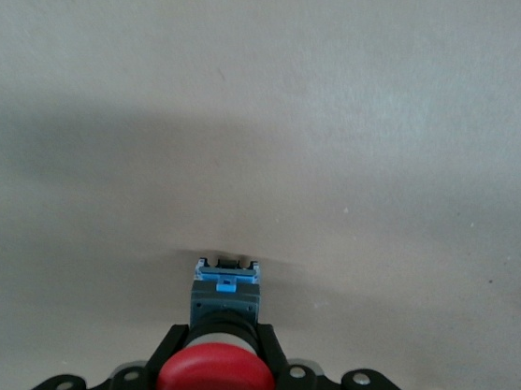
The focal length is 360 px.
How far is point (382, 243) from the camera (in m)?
0.190
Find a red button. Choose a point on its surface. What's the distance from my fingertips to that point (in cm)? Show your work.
Where the fingertips would meet: pixel (222, 345), depth ≈ 16.4 cm
Red button: pixel (214, 385), depth ≈ 11.0 cm
Forward = object depth − fingertip depth = 11.0 − 16.4 = -5.4 cm
Right of the fingertips ≈ 0.1 cm
Down from the fingertips ≈ -0.8 cm
Total distance = √(forward² + right² + down²) = √((-5.4)² + 0.1² + (-0.8)²) = 5.5 cm
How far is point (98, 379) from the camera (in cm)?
20.9
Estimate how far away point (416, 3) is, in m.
0.160
